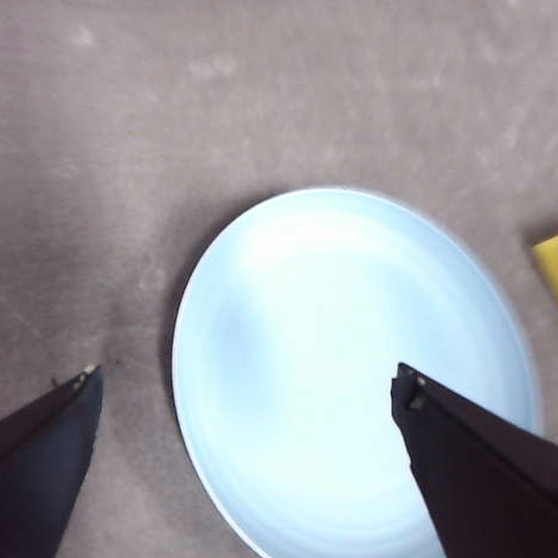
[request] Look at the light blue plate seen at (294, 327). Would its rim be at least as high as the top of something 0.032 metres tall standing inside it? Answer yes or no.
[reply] No.
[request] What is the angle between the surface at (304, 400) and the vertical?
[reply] ~89 degrees.
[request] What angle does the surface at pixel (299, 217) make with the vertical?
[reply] ~53 degrees.
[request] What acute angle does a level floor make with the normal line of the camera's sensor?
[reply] ~60 degrees.
